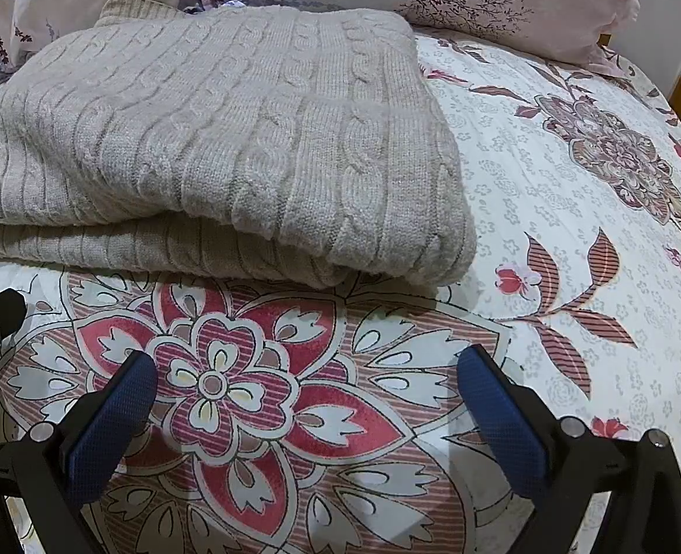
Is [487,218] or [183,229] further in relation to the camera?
[487,218]

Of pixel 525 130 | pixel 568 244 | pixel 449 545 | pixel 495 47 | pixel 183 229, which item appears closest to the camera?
pixel 449 545

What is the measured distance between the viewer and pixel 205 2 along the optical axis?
0.750 ft

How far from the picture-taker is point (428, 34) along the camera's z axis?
24.7 centimetres

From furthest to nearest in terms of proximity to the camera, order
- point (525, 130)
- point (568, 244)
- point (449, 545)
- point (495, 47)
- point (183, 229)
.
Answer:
point (495, 47)
point (525, 130)
point (568, 244)
point (183, 229)
point (449, 545)

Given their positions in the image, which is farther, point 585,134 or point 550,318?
point 585,134

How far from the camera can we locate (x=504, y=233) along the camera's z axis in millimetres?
136

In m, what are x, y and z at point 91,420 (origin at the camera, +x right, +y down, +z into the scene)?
(-0.058, 0.035, 0.066)

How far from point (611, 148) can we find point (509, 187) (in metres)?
0.132

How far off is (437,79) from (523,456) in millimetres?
205

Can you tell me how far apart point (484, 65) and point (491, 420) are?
24.4 centimetres

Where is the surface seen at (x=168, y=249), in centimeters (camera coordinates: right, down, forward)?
(-5.7, -0.9, 11.1)

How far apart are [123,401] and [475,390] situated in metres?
0.098

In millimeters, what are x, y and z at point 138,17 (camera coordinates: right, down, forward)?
(-163, -214, 206)

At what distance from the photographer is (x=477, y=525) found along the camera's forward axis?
8.3 cm

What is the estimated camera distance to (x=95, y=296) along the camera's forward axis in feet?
0.366

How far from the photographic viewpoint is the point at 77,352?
0.099 meters

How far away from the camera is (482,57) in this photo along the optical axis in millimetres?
229

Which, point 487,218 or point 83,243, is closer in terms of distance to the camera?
point 83,243

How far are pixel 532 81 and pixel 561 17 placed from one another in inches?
3.36

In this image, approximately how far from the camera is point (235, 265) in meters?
0.112

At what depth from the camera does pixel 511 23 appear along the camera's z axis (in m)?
0.223

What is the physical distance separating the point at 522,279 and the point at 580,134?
0.482 feet
